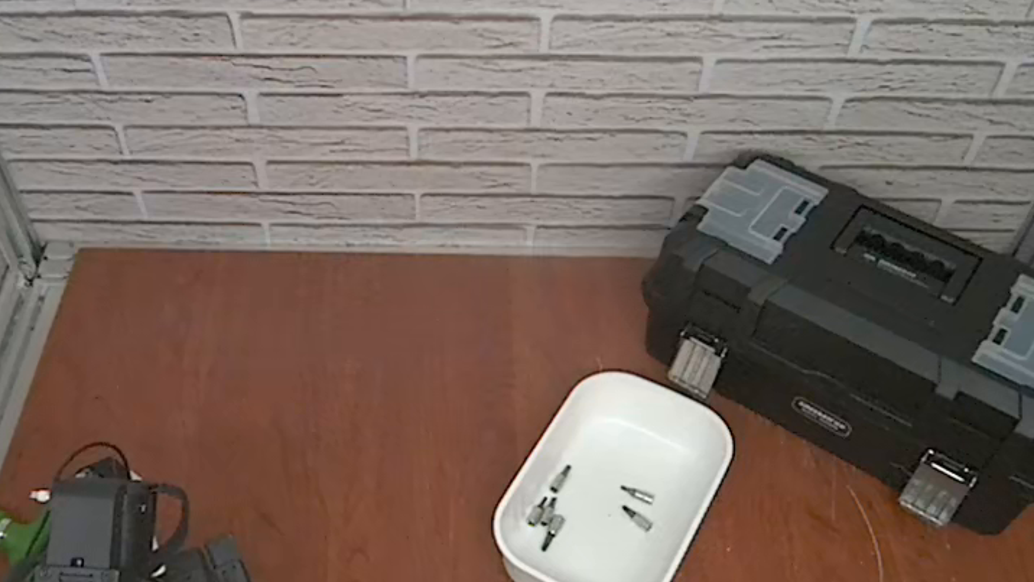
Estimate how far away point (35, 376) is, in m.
1.11
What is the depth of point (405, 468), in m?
1.05
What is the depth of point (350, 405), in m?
1.09
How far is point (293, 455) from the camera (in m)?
1.05
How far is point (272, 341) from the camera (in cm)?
114.1
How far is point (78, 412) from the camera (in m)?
1.09
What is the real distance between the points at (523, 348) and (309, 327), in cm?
23.6
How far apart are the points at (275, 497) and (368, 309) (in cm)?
25.7
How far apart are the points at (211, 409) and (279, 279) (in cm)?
19.6
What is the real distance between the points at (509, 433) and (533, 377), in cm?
7.8
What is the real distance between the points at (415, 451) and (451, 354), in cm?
12.2
